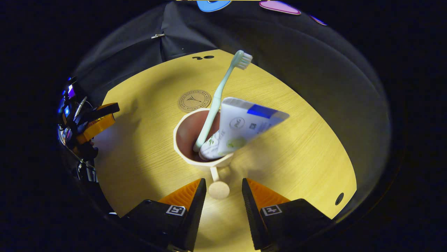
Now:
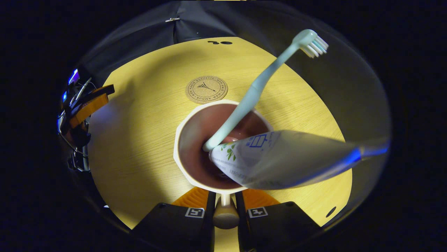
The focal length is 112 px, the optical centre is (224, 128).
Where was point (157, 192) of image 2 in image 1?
[160, 188]
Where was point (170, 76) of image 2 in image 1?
[163, 92]
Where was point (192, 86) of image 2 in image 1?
[182, 99]
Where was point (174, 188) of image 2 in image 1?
[174, 182]
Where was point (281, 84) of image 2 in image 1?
[257, 88]
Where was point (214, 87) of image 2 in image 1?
[200, 99]
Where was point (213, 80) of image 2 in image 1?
[199, 93]
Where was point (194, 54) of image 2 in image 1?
[181, 71]
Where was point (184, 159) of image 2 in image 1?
[178, 145]
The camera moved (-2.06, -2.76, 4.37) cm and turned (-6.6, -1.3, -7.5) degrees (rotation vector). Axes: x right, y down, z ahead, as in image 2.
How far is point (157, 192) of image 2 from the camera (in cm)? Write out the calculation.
In image 1: (160, 188)
Lens distortion: too large to triangulate
Estimated depth ≈ 13.4 cm
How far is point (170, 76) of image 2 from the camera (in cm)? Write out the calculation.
In image 1: (163, 92)
Lens distortion: too large to triangulate
Estimated depth ≈ 24.9 cm
